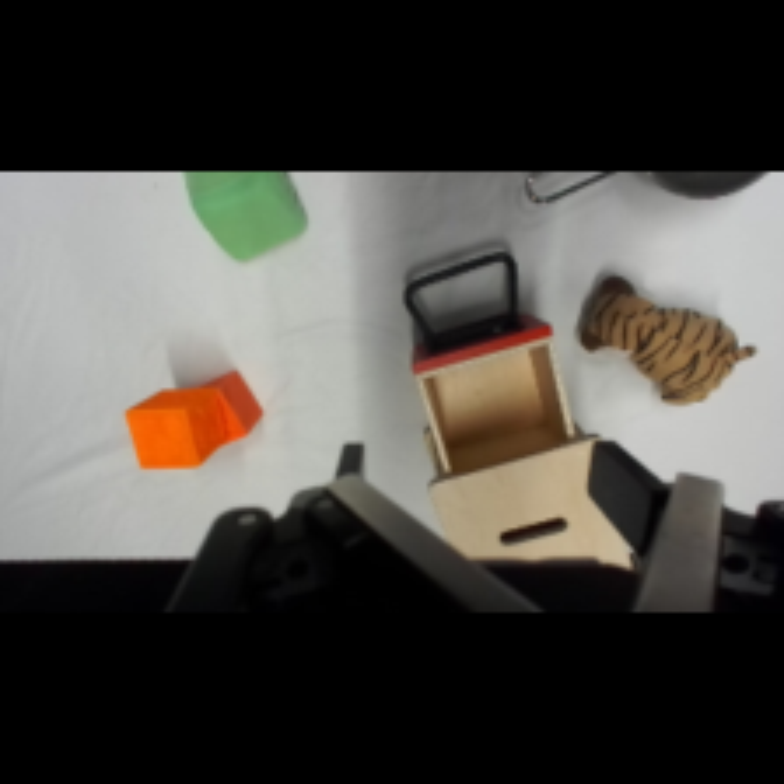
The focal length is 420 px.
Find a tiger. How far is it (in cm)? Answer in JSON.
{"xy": [663, 337], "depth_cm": 37.1}
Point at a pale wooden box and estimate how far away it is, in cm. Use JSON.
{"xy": [526, 509], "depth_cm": 38.4}
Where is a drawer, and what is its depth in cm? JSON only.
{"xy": [488, 407], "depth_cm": 45.8}
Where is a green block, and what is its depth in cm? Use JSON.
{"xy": [246, 211], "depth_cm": 35.7}
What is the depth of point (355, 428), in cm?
48.0
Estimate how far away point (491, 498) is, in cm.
38.1
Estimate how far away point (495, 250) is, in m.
0.403
